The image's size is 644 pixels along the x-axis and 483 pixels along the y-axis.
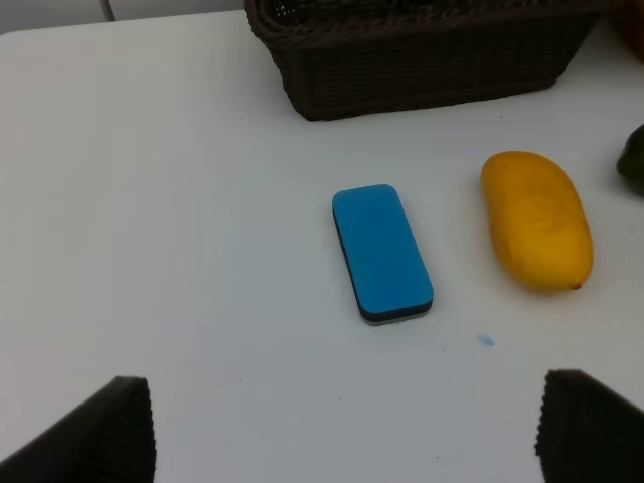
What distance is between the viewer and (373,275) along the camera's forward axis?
0.41m

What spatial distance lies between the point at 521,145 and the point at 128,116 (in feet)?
1.08

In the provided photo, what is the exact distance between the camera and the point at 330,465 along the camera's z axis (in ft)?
1.15

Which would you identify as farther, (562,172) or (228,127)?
(228,127)

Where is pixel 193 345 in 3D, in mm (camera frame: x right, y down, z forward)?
(-83, 69, 399)

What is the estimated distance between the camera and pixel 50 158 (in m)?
0.51

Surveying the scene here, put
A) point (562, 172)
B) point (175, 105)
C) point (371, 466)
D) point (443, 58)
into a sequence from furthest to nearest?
1. point (175, 105)
2. point (443, 58)
3. point (562, 172)
4. point (371, 466)

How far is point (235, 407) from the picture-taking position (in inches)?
14.69

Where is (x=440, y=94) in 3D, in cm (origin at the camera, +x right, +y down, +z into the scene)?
(9.9, -12.0, 51.1)

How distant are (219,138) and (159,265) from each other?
0.426 feet

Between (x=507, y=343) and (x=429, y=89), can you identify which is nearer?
(x=507, y=343)

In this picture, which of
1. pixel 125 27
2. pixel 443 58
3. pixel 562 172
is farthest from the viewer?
pixel 125 27

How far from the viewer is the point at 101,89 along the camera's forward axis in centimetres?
55.4

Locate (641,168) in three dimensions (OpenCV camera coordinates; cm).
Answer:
(22.5, -4.9, 43.4)

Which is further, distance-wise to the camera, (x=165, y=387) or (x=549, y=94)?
(x=549, y=94)

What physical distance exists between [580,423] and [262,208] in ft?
1.24

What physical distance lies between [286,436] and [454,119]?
0.29 m

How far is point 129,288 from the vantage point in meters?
0.43

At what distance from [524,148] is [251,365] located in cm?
27.5

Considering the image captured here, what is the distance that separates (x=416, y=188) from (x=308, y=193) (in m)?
0.08

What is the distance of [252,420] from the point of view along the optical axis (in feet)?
1.21

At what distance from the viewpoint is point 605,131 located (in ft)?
1.63

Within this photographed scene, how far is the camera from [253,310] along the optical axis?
0.41 metres
